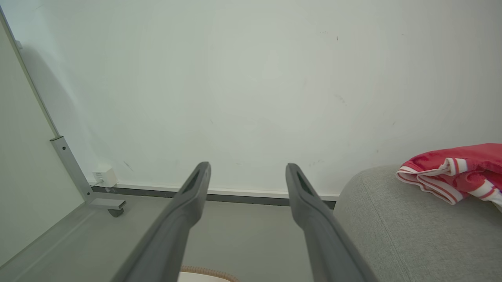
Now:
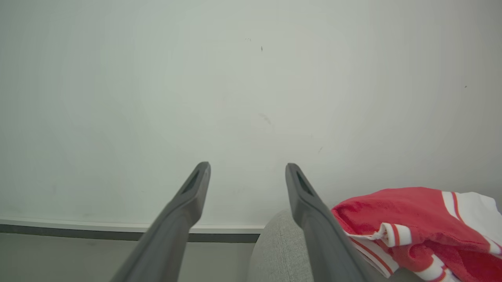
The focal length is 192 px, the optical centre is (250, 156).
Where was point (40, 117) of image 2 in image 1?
[170, 115]
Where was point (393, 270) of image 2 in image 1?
[457, 199]
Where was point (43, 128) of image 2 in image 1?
[173, 122]
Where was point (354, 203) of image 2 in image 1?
[427, 154]
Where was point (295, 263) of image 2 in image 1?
[378, 200]
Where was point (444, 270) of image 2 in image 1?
[494, 189]
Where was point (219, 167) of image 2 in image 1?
[299, 144]
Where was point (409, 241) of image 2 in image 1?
[466, 169]
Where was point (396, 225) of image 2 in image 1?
[456, 159]
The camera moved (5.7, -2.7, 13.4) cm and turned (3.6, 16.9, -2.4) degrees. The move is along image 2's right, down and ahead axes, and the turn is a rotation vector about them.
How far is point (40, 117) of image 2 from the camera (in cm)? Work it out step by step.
Match in image 1: (170, 115)
Lens distortion: too large to triangulate
Depth ≈ 46.6 cm
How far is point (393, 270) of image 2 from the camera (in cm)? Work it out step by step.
Match in image 1: (457, 199)
Lens distortion: too large to triangulate
Depth ≈ 18.9 cm
